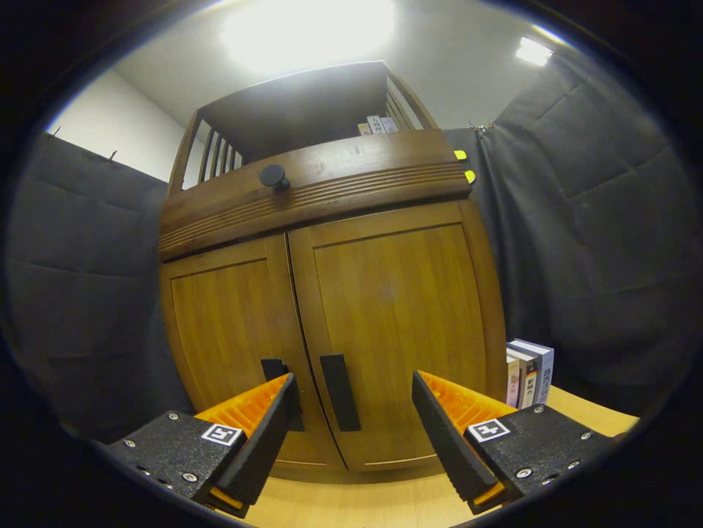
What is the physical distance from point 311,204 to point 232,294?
0.193m

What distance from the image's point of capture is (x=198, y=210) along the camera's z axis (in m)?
0.353

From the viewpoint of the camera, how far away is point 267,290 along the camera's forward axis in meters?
0.318

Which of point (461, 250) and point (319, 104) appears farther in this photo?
point (319, 104)

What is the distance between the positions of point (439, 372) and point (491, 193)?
1020mm

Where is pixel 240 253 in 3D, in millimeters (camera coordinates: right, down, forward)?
(-169, -19, 330)

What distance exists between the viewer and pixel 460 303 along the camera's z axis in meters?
0.285

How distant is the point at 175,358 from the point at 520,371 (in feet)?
2.310

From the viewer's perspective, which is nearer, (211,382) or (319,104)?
(211,382)

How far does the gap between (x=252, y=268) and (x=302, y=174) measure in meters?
0.182

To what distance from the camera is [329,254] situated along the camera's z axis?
0.315 m

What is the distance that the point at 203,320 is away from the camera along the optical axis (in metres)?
0.321

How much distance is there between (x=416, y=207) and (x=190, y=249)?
374 mm

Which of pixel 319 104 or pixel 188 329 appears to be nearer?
pixel 188 329

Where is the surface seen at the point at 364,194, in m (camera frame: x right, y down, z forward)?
(0.018, -0.111, 0.319)

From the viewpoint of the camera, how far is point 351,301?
0.998 ft

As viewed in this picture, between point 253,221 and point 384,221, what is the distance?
0.640ft

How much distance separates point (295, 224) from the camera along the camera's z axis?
1.085ft

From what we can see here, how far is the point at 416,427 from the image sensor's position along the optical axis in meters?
0.272

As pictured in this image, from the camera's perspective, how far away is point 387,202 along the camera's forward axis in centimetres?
31.2

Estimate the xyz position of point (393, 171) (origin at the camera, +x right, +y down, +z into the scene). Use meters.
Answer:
(0.062, -0.156, 0.320)

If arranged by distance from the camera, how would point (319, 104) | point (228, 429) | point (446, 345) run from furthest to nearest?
point (319, 104) → point (446, 345) → point (228, 429)

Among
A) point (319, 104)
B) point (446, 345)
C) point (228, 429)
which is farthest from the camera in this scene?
point (319, 104)
